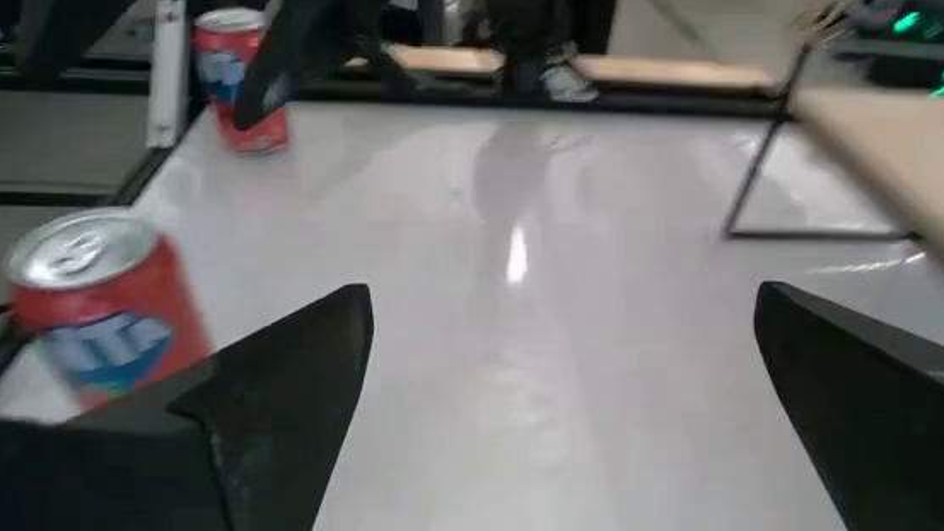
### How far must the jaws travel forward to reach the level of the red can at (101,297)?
Around 4.4 in forward.

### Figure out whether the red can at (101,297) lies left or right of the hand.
My answer: left.

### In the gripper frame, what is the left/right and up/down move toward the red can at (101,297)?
Shift 7.3 in left and 2.3 in down.

